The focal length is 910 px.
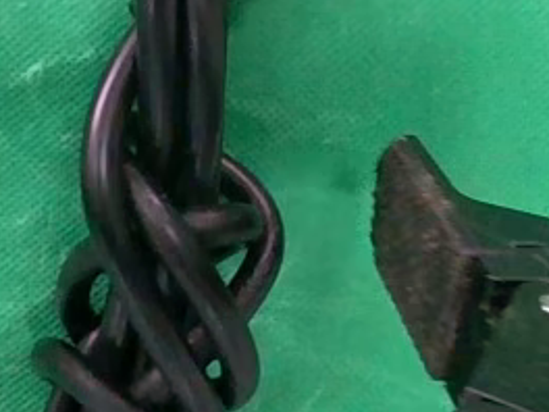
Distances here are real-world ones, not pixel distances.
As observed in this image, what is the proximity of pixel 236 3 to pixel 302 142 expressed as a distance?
3.0 cm

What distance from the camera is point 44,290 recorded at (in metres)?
0.179

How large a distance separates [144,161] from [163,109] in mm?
10

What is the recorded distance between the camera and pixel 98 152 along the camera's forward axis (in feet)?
0.476

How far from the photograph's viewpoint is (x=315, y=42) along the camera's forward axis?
0.582ft

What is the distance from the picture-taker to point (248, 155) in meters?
0.179

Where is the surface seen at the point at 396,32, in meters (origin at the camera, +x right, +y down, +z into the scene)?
(0.022, -0.034, 0.181)

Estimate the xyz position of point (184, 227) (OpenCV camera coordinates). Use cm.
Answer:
(-1.5, 0.4, 15.0)

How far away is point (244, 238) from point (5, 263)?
4.9cm

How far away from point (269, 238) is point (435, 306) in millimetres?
39

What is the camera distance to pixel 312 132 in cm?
18.1

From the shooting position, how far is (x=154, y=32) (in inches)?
5.59

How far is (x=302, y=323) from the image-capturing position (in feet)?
0.625

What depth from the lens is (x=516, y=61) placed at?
0.614 ft
